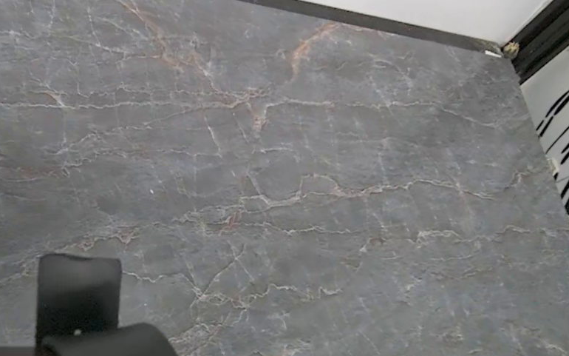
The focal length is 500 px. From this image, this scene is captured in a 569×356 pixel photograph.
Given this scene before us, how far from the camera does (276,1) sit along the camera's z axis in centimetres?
45.2

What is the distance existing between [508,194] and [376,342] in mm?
190

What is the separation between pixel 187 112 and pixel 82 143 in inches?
3.01

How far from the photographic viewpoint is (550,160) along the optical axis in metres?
0.558

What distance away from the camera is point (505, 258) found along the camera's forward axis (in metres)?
0.406

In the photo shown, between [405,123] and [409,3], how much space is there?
134 mm

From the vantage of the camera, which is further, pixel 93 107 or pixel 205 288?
pixel 93 107

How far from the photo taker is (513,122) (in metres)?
0.494

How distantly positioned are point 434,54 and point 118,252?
340 mm

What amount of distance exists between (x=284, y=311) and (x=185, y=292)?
0.063 metres

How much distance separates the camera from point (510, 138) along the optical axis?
1.575 feet

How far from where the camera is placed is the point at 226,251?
11.84 inches

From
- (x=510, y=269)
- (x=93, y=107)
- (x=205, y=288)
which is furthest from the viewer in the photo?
(x=510, y=269)

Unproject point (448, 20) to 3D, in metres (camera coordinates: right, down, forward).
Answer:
(0.145, -0.132, 0.541)

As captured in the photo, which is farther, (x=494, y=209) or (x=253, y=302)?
(x=494, y=209)

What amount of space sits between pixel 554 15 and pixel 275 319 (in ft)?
1.345

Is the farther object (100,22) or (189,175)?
(100,22)

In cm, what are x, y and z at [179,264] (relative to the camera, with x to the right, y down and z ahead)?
(-6.3, 4.8, 28.2)

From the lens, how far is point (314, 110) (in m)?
0.394

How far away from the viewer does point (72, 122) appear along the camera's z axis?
0.972ft

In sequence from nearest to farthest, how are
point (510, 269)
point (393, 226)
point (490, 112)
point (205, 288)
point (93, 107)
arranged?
1. point (205, 288)
2. point (93, 107)
3. point (393, 226)
4. point (510, 269)
5. point (490, 112)

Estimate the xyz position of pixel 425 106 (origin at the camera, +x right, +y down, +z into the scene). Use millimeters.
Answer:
(108, -49, 452)

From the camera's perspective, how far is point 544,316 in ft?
1.297
